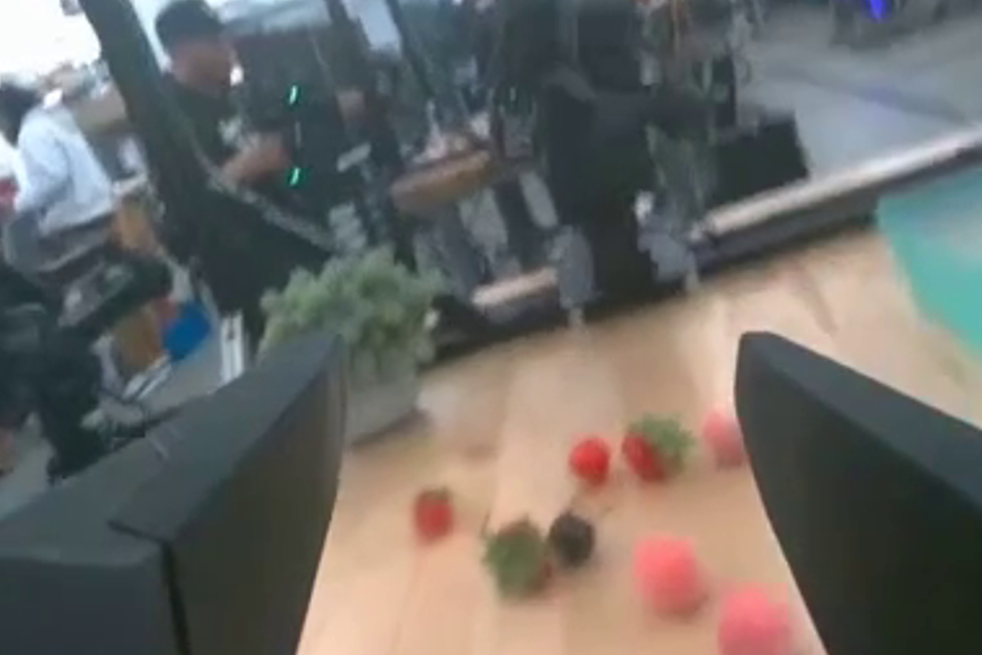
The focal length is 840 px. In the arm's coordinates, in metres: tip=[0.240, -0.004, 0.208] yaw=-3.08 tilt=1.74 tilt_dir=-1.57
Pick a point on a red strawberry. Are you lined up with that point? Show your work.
Red strawberry: pixel (589, 456)
Spot straight below the gripper: below the image
Offset right in the image ≈ -0.008 m
Offset up in the image ≈ 0.370 m
Image right, in the arm's axes = (cos(yaw), sin(yaw)) = (cos(-3.08), sin(-3.08)) = (-0.998, -0.062)
Image up, in the arm's axes = (-sin(yaw), cos(yaw)) = (0.062, -0.998)
Move = offset right * image right + offset up * image up = -0.008 * (-0.998, -0.062) + 0.370 * (0.062, -0.998) = (0.031, -0.369) m
Goal = tip + move = (0.240, -0.004) + (0.031, -0.369) = (0.271, -0.373) m
Distance to move = sqrt(0.031^2 + (-0.369)^2) = 0.370 m
Lined up (within 0.02 m)? 0.370 >= 0.02, so no
